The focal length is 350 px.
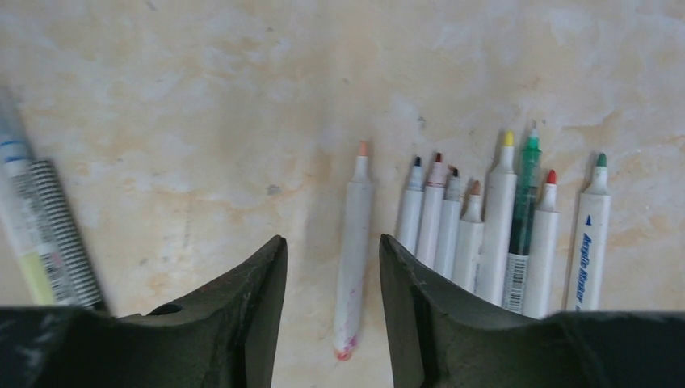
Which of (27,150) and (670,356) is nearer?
(670,356)

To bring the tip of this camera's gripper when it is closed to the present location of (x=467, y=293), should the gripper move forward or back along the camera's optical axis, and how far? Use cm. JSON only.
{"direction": "back", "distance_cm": 5.9}

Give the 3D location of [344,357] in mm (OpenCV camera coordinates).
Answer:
(1, 85, 184)

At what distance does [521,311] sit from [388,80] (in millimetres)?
134

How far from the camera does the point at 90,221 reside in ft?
0.644

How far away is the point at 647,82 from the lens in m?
0.168

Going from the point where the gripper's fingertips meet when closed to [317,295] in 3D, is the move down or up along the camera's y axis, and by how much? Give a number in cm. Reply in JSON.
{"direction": "down", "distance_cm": 3.3}

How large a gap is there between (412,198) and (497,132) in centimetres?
5.4

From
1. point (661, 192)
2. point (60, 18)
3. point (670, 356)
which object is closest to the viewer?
point (670, 356)

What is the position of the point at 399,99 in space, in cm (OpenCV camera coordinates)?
(2.9, -4.9, 17.8)

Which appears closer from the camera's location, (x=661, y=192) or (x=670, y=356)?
(x=670, y=356)

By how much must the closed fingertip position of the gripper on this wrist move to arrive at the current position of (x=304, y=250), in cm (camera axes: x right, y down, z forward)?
(-1.6, 0.8, 3.8)

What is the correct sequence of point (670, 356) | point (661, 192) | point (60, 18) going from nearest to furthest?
point (670, 356) → point (661, 192) → point (60, 18)

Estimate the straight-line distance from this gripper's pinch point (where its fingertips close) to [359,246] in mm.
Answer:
34

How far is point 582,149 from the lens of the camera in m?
0.172

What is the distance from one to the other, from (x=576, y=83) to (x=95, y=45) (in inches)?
9.99

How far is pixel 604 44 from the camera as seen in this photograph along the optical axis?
169mm

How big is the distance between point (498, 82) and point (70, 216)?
0.799ft

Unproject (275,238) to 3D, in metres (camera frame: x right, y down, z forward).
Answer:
(-0.027, 0.017, 0.139)

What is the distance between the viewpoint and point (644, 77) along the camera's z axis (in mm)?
168

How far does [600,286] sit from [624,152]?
67mm

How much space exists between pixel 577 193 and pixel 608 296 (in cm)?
5.5

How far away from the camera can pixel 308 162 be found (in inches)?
7.25

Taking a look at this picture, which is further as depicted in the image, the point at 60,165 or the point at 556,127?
the point at 60,165

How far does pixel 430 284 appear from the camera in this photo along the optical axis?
94mm

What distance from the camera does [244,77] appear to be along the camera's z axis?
18.4 cm

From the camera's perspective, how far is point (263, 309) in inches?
3.97
